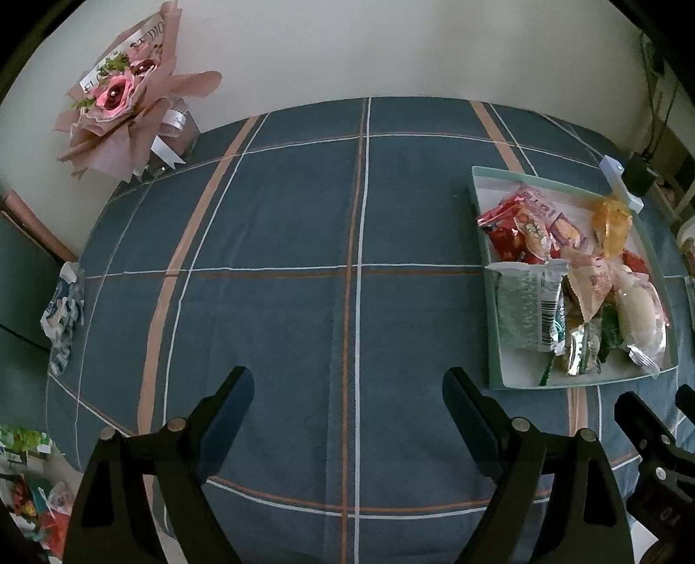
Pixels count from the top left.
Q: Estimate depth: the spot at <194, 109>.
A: 0.395 m
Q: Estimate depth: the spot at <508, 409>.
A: 0.168 m
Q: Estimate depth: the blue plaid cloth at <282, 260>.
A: 0.258 m
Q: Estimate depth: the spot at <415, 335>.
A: 0.209 m
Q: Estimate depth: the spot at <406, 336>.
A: 0.209 m
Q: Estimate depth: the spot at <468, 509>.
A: 0.139 m
